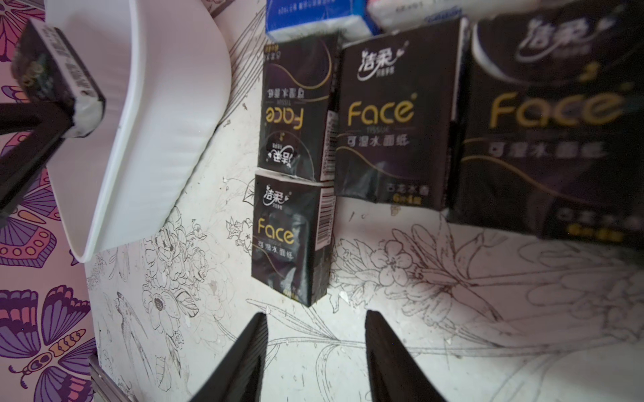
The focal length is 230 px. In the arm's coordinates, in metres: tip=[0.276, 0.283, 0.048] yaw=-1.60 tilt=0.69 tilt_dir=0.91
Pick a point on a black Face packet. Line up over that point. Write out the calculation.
Black Face packet: at (401, 70)
Going straight down, the gripper lands at: (356, 287)
Gap right in the image ~ 0.027 m
Gap up in the image ~ 0.096 m
Image right, in the arm's axes = (cos(yaw), sin(yaw)) = (cos(-1.60), sin(-1.60)) = (-0.029, -1.000)
Image up, in the arm's axes = (-sin(yaw), cos(yaw)) = (1.000, -0.029)
Move = gap right * image right + gap up * image up = 0.027 * (-0.029, -1.000) + 0.096 * (1.000, -0.029) = (0.095, -0.030) m
New position = tip + move = (0.276, 0.283) + (0.095, -0.030) = (0.371, 0.253) m
Length of the move = sqrt(0.095**2 + (-0.030)**2) = 0.100 m
Lined up before moving (within 0.02 m)? 0.100 >= 0.02, so no
